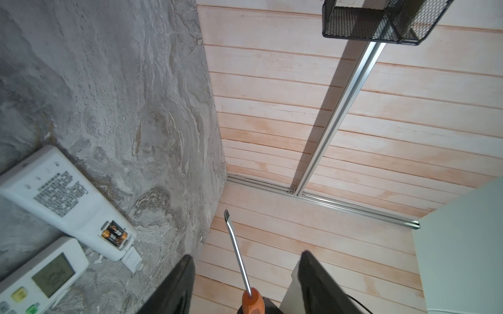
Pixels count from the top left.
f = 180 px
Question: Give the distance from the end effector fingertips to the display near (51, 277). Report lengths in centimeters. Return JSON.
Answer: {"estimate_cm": 23.3}

